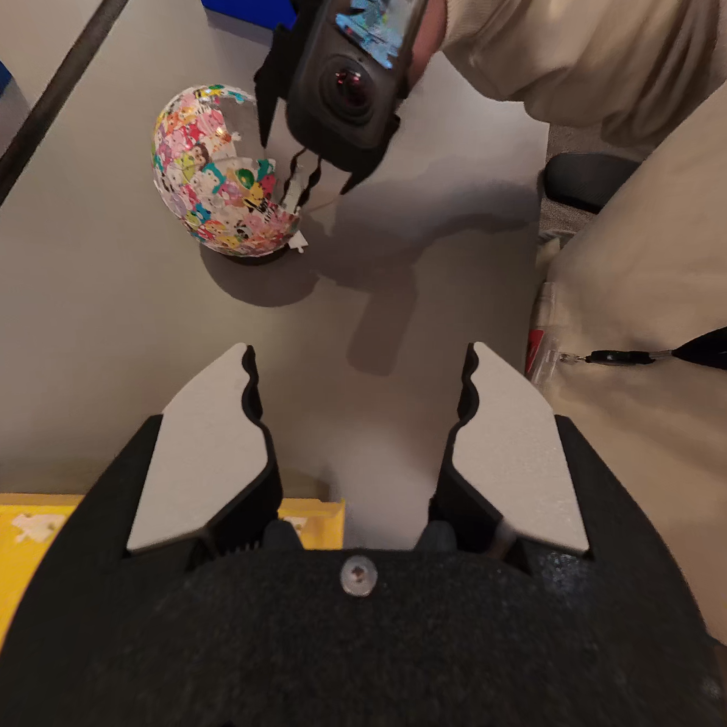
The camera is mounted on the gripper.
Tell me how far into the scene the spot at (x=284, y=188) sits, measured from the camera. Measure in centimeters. Around 24.4cm.
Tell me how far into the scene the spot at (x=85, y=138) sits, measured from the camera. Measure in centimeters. Around 32.9cm.
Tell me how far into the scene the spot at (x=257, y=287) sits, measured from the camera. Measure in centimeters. Around 32.9cm.
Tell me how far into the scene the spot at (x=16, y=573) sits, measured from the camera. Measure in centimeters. Around 24.3cm.
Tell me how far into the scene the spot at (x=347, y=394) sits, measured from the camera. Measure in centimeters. Around 32.2cm.
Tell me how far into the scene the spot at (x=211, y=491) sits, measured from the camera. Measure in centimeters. Around 6.6cm.
